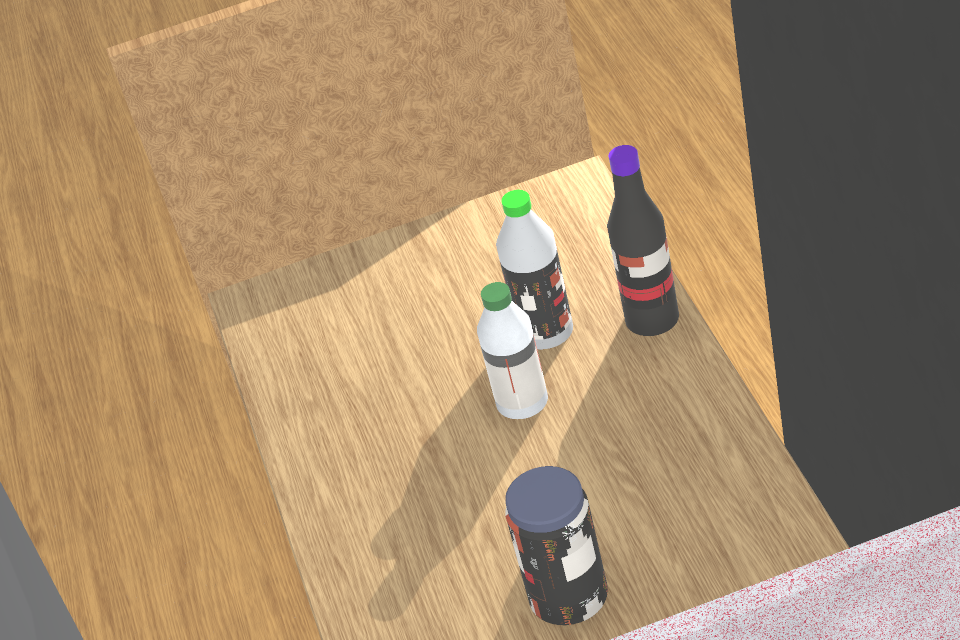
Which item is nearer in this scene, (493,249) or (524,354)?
(524,354)

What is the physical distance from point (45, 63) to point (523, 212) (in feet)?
9.042

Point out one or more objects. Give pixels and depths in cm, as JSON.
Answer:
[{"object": "jar", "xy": [556, 545], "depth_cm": 176.7}]

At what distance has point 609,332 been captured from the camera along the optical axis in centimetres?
213.7

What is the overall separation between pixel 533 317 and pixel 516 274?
0.063 metres

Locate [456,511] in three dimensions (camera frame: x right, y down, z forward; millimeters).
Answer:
(-24, 196, 1986)

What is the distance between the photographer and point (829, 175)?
85.32 inches

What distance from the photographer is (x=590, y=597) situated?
72.07 inches

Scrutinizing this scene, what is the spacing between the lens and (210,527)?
10.941 feet

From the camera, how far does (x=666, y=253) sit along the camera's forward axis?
6.770 ft

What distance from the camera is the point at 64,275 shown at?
3.926 meters

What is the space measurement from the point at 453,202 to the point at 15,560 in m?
0.689

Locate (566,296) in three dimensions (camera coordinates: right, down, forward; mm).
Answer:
(95, -26, 2122)

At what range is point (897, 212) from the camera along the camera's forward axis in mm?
1990

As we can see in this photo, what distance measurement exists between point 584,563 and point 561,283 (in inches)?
15.77

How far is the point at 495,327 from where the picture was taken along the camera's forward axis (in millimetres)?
1987

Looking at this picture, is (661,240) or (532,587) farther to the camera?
(661,240)

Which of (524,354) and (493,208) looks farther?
(493,208)
